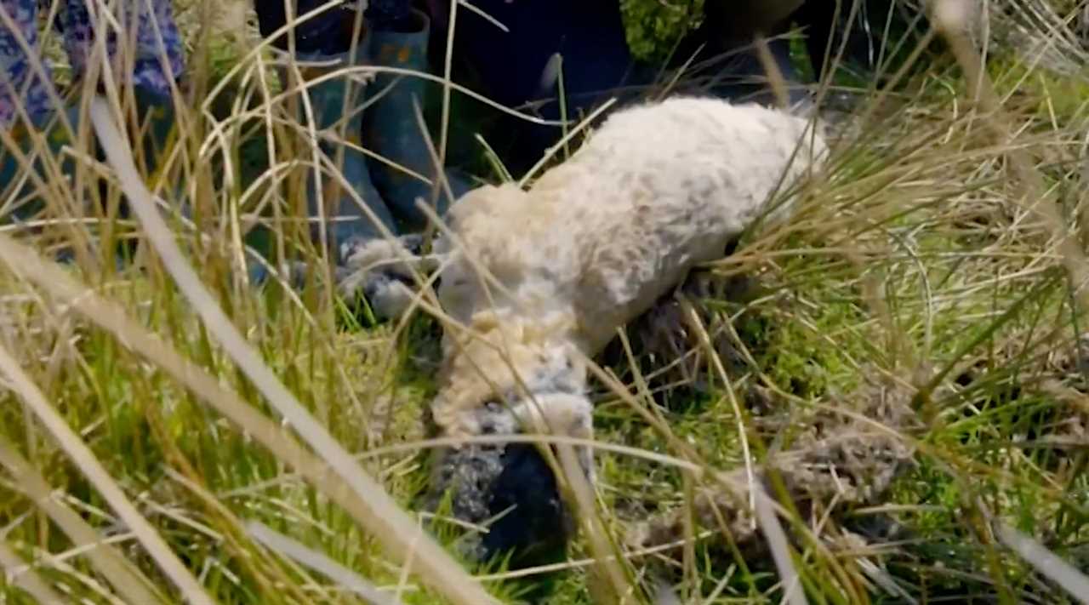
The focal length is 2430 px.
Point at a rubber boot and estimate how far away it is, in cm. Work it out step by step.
Position in the image: (352, 162)
Edges: (334, 55), (343, 259)
Size in the image = sqrt((343 - 334)^2 + (259 - 55)^2) = 204 px
Actual size ≈ 21.7 cm
Distance = focal length * actual size / size in the image = 2430 * 21.7 / 204 = 258.5 cm
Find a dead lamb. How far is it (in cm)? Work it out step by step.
Position in the image: (584, 283)
Edges: (434, 496), (721, 100)
Size in the image = sqrt((721 - 434)^2 + (496 - 100)^2) = 489 px
Actual size ≈ 46.6 cm
Distance = focal length * actual size / size in the image = 2430 * 46.6 / 489 = 231.6 cm
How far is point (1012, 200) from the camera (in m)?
2.56
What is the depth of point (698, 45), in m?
3.01
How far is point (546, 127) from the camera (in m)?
2.80
